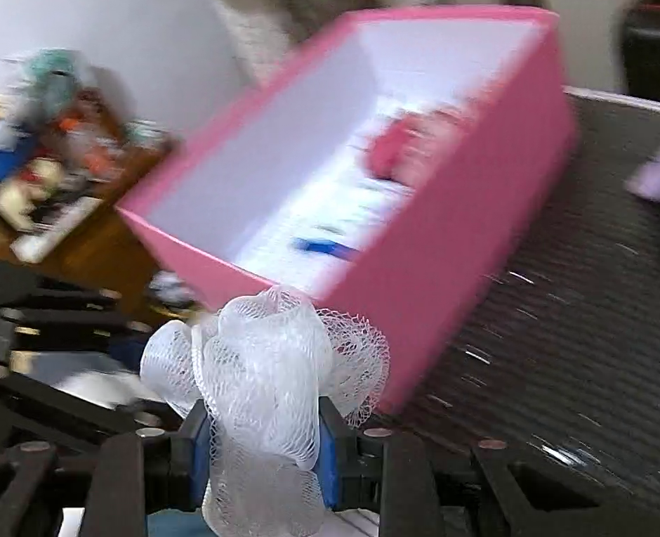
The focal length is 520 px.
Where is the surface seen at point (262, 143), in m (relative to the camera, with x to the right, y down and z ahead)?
(-0.053, -0.101, 0.414)

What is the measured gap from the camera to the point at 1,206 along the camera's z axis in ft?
3.63

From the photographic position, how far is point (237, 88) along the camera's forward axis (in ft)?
5.39

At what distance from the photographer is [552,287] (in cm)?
29.9

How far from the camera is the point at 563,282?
0.30 metres

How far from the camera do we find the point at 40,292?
0.22 meters

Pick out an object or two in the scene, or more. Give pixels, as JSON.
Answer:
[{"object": "white mesh pouf", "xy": [267, 369]}]

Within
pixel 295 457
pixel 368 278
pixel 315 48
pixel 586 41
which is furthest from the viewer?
pixel 586 41

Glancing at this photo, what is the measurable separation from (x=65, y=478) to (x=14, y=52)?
4.855 feet

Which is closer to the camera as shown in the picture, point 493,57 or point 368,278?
point 368,278

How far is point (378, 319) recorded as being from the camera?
25.3 cm

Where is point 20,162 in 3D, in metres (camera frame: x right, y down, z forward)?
(-0.741, -0.268, 1.094)

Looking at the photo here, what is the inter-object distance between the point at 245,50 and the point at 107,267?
0.59 meters

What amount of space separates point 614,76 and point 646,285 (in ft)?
3.15

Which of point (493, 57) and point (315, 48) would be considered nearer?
point (493, 57)

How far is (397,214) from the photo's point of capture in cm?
24.0

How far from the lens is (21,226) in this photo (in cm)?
112.2

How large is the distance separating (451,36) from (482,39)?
1.12 inches
